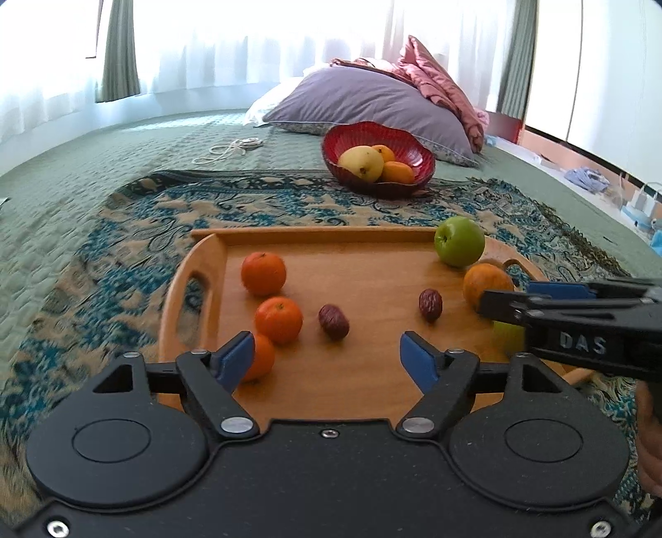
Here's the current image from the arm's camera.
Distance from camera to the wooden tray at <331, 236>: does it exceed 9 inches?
Yes
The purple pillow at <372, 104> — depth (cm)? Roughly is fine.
85 centimeters
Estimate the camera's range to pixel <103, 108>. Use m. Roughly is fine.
1.17 meters
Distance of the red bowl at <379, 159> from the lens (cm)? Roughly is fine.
50 centimeters
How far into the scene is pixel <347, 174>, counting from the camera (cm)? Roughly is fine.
50 centimeters
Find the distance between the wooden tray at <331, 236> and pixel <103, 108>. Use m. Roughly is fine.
1.67 meters
